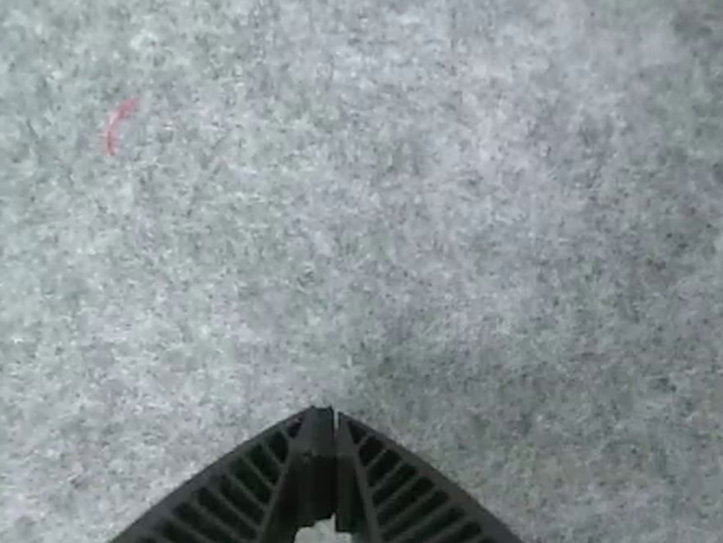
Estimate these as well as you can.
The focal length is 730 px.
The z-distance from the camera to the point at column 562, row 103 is 141 mm.
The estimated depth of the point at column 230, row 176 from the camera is 144 mm.
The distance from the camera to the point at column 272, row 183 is 143 mm.
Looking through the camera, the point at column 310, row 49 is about 147 mm away.
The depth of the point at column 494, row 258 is 137 mm.
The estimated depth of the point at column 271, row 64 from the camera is 147 mm.
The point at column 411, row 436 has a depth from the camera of 133 mm.
